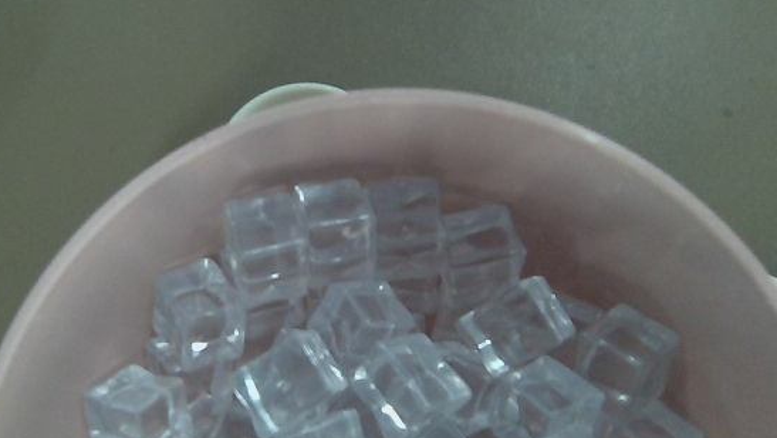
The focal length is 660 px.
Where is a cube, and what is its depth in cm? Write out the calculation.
Pixel: (198, 313)
Opposite edges: (182, 268), (213, 362)
Apparent size = √((213 - 182)² + (362 - 268)²) = 99 px
Actual size ≈ 2.9 cm
Depth = focal length × actual size / apparent size = 660 × 2.9 / 99 = 19.3 cm
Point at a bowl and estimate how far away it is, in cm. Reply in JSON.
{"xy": [611, 228], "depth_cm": 17.0}
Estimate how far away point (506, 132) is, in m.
0.16
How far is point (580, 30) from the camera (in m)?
0.26
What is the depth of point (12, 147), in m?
0.26
